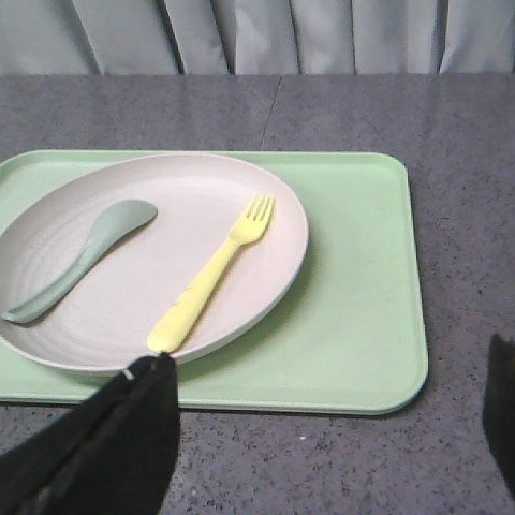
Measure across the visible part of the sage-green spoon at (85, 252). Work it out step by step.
Actual span ≈ 13.7 cm
Endpoints: (8, 320), (144, 201)
Span in pixels = √((144 - 8)² + (320 - 201)²) = 181 px
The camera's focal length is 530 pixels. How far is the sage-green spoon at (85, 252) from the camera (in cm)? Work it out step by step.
Distance = focal length × actual span / span in pixels = 530 × 13.7 / 181 = 40.1 cm
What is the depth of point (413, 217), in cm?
43.4
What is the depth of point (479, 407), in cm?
30.3
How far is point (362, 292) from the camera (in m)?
0.370
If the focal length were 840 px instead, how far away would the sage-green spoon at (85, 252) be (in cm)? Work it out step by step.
Distance = focal length × actual span / span in pixels = 840 × 13.7 / 181 = 63.6 cm
